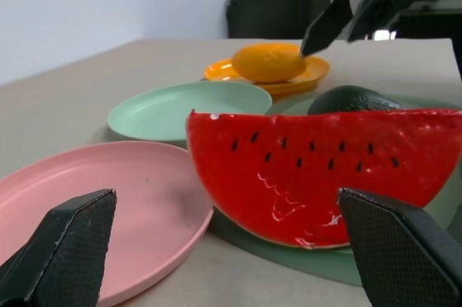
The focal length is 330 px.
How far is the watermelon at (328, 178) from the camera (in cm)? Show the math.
Physical span ~ 13.7 cm
Opposite edges: (201, 180), (447, 178)
Span in the image = sqrt((447 - 201)**2 + (180 - 178)**2) = 246 px
Distance from the camera = focal length * physical span / span in the image = 330 * 13.7 / 246 = 18.4 cm
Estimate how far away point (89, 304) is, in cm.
8.0
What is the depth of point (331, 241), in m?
0.193
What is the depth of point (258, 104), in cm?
38.7
